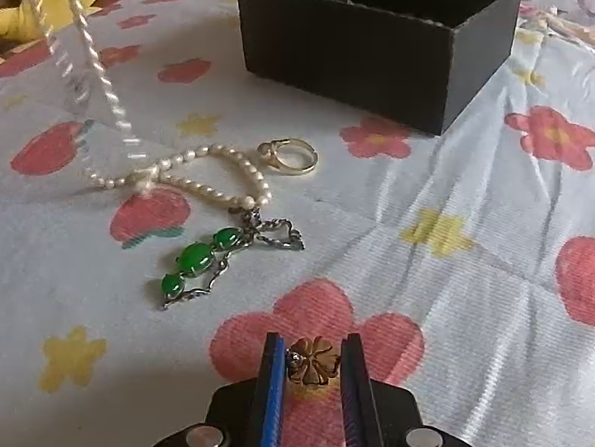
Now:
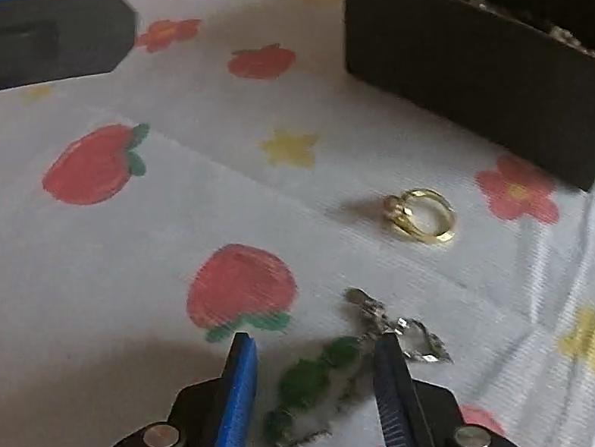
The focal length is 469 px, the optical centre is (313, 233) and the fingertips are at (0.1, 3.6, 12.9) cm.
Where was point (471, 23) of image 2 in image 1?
[327, 13]
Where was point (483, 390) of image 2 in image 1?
[329, 266]
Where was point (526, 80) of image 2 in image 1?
[373, 51]
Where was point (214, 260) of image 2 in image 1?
[133, 199]
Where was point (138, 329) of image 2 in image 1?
[75, 249]
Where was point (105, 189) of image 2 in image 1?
[58, 164]
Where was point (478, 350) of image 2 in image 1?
[328, 240]
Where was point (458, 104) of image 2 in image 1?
[330, 81]
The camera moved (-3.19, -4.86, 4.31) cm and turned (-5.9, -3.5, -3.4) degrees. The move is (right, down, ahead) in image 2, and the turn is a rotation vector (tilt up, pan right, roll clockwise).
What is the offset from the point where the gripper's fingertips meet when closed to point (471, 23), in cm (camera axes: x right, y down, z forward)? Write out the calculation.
Match in image 1: (327, 13)
Lens distortion: too large to triangulate
Estimated depth ≈ 15.3 cm
Right of the camera ≈ 5.8 cm
Down from the camera ≈ -7.7 cm
From the fingertips = (right, down, depth) − fingertips = (5.8, -7.7, 15.3) − (0.1, 3.6, 12.9) = (5.7, -11.3, 2.4) cm
Between the fingers? no
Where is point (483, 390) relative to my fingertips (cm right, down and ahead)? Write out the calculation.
Match in image 1: (329, 266)
Lens distortion: too large to triangulate
Estimated depth ≈ 12.1 cm
Right of the camera ≈ 4.8 cm
Down from the camera ≈ 4.4 cm
From the fingertips = (right, down, depth) − fingertips = (4.8, 4.4, 12.1) − (0.1, 3.6, 12.9) = (4.7, 0.8, -0.8) cm
Between the fingers? maybe
